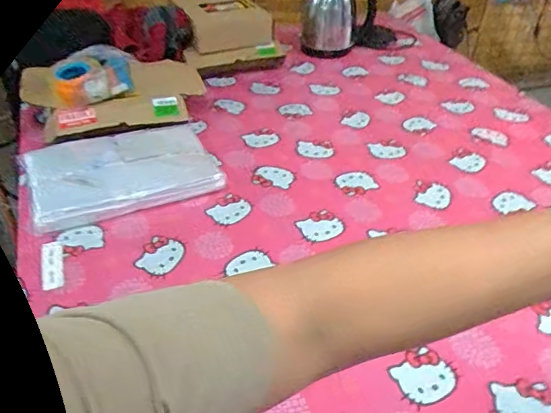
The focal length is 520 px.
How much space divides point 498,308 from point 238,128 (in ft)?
3.037

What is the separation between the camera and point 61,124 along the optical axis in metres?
1.101

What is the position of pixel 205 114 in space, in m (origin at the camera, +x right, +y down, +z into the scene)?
(-0.170, -0.223, 1.249)

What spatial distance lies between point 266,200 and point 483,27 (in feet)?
5.787

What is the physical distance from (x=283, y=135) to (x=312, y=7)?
0.562m

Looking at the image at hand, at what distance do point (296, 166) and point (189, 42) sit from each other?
0.496 metres

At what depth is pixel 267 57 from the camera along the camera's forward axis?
1.393 m

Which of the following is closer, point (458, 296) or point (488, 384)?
point (458, 296)

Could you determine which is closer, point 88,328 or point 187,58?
point 88,328

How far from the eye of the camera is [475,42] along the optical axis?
7.768ft

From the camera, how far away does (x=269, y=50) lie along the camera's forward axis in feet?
4.529

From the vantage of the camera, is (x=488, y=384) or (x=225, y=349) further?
(x=488, y=384)

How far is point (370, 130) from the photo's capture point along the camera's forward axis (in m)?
1.178

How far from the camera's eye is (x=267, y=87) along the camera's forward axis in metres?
1.371

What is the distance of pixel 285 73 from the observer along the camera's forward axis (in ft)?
4.666

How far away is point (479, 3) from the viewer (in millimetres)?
2127

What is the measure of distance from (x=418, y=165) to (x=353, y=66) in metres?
0.498

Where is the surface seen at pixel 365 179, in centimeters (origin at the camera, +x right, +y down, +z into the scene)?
(17.7, -5.4, 101.8)

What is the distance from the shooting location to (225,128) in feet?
3.886

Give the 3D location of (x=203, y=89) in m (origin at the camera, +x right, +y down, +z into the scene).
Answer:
(-0.172, -0.280, 1.244)

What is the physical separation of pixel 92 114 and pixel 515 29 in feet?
5.937

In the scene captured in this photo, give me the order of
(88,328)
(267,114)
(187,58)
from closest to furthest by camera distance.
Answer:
(88,328), (267,114), (187,58)

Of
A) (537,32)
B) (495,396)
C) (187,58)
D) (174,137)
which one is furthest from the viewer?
(537,32)
